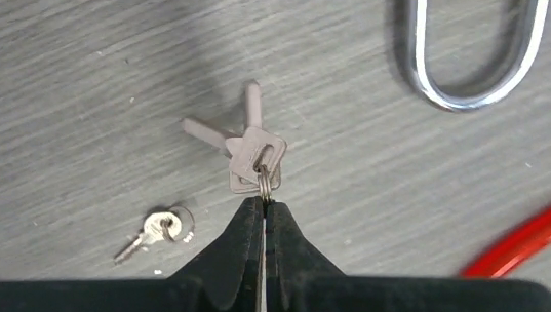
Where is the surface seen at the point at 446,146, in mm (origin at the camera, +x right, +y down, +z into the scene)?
(76, -4, 196)

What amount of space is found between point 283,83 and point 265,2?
0.03 meters

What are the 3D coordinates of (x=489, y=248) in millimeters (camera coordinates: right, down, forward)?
(110, 48, 229)

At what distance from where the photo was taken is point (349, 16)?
0.534 ft

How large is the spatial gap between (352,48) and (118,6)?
8.5 centimetres

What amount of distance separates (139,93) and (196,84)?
21mm

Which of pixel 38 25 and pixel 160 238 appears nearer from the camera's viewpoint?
pixel 38 25

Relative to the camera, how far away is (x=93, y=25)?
0.483ft

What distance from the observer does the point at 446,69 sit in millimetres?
180

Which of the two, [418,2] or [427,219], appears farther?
[427,219]

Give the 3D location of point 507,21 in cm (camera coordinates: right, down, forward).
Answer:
(9.2, -5.4, 17.6)

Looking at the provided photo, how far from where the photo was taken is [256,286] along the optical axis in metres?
0.09

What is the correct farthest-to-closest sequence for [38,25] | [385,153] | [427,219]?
[427,219]
[385,153]
[38,25]

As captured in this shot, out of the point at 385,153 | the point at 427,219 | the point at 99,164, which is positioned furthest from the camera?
the point at 427,219

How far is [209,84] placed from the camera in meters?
0.16

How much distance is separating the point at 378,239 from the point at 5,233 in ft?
0.53

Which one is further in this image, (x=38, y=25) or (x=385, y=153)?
(x=385, y=153)

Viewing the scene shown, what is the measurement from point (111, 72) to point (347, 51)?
8.7 centimetres

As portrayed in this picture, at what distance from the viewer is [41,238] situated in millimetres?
177

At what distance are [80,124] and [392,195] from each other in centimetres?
13.4

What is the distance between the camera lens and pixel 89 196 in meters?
0.17

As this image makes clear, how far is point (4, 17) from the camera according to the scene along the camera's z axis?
14.1 centimetres

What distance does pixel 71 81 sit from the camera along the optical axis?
0.15m
